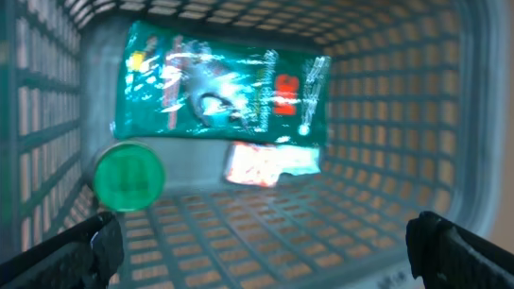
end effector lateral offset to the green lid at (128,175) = 13.7 centimetres to the left.
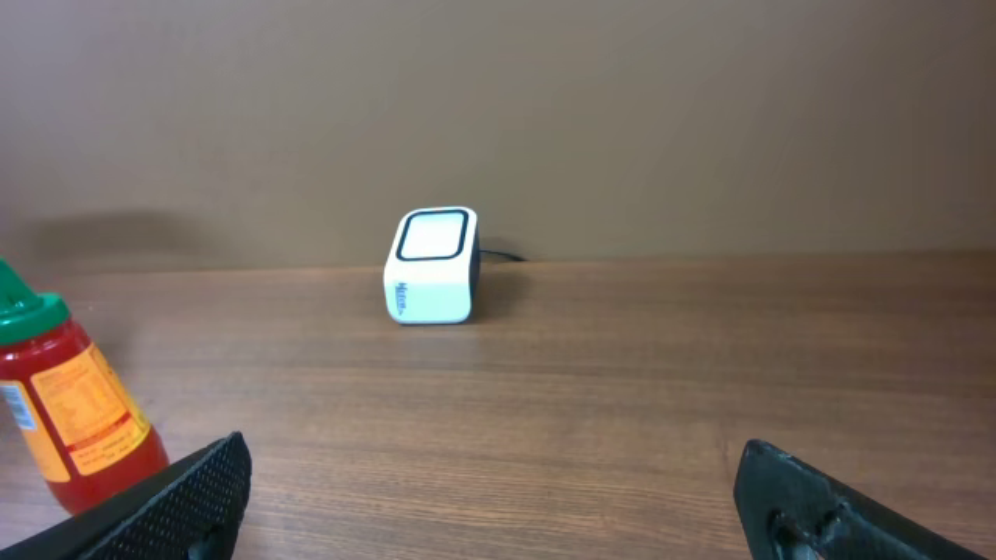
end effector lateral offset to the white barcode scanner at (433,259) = 6.4 centimetres to the left.
